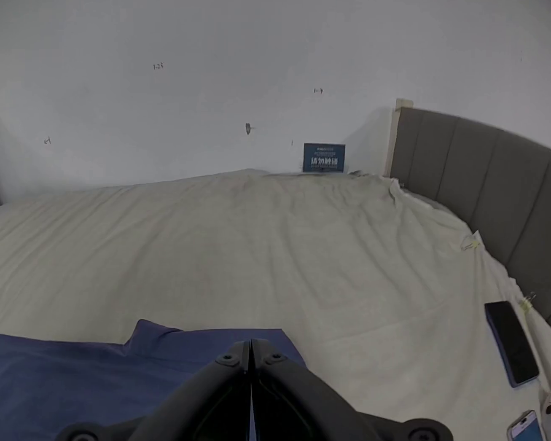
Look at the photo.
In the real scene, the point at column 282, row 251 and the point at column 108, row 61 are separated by 1.005 meters, point to point.
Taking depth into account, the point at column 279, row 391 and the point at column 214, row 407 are 0.022 meters apart.
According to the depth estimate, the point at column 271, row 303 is 0.341 meters from the camera.
